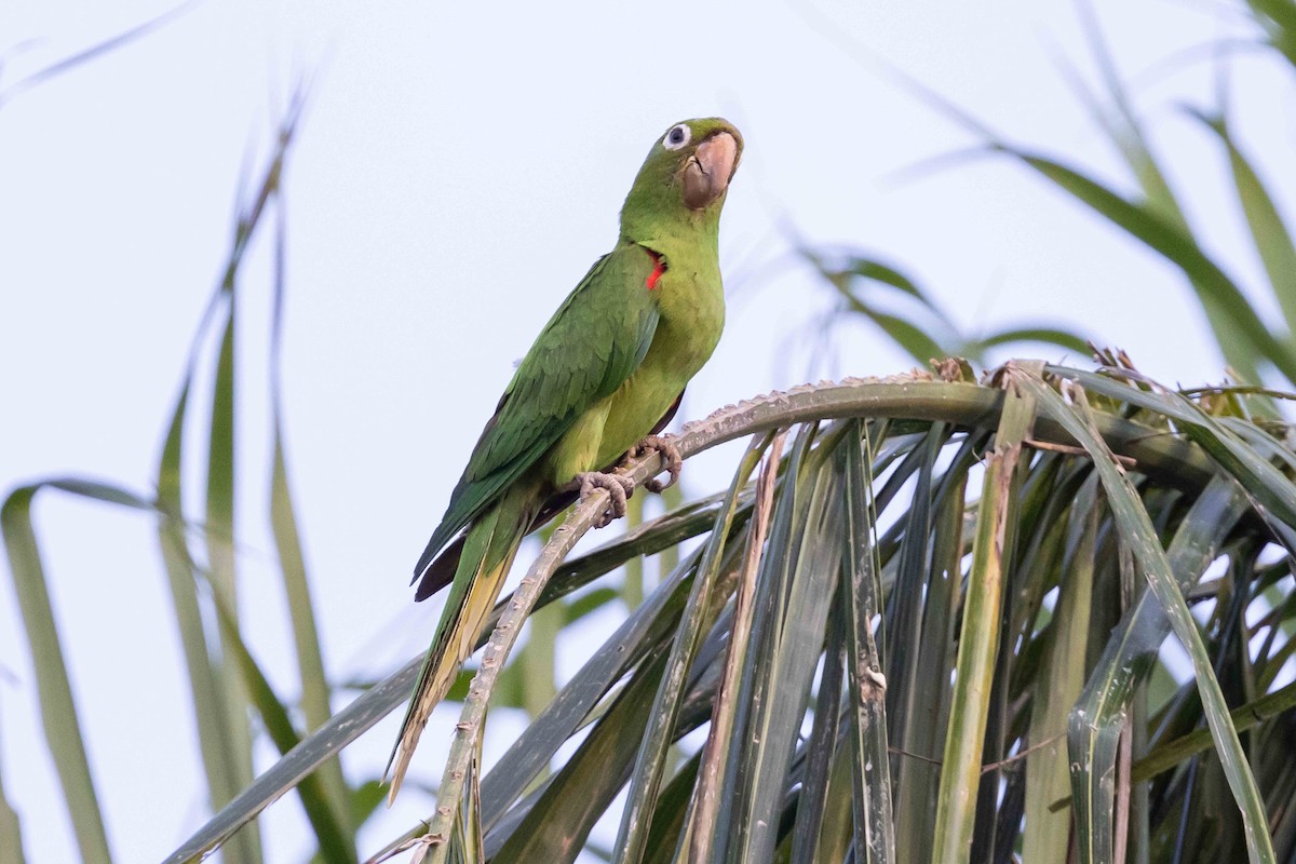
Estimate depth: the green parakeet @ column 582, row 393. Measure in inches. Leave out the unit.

26.2

